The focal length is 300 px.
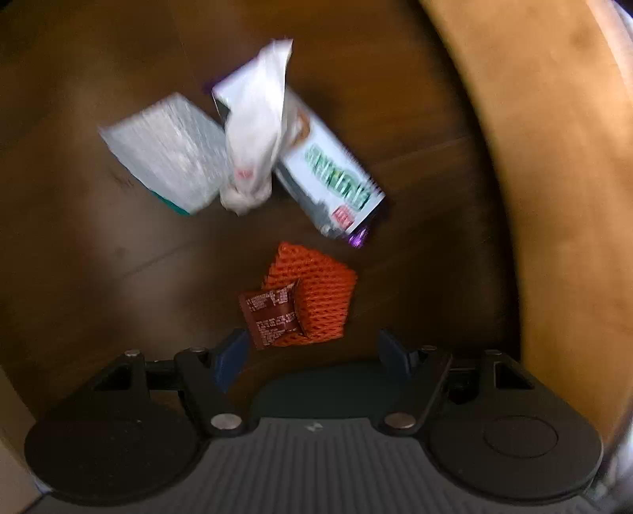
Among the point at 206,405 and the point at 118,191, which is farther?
the point at 118,191

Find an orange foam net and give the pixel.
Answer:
(317, 297)

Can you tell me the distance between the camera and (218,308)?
0.815ft

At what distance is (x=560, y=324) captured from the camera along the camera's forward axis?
6.22 inches

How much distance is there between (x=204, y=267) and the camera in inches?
9.54

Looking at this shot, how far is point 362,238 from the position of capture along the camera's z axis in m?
0.27

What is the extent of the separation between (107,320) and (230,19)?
314 millimetres

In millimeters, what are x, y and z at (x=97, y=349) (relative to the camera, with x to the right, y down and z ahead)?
(-214, 87, 220)

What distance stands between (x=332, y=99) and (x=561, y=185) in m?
0.21

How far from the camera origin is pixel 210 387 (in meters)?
0.07

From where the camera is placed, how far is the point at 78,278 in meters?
0.21

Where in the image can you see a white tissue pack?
(166,154)

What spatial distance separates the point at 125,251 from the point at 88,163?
9.1 centimetres

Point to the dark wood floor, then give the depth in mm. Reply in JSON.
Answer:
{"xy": [99, 277], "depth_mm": 216}

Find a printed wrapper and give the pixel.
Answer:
(332, 177)

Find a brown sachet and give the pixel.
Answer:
(273,316)

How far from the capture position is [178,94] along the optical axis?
20.9 cm

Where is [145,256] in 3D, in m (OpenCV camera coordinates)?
(-0.148, -0.004, 0.226)

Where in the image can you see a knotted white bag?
(257, 131)

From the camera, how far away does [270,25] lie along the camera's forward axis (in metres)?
0.22

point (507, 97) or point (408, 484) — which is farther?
point (507, 97)

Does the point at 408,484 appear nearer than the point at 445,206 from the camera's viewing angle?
Yes

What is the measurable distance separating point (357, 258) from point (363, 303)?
1.80 inches
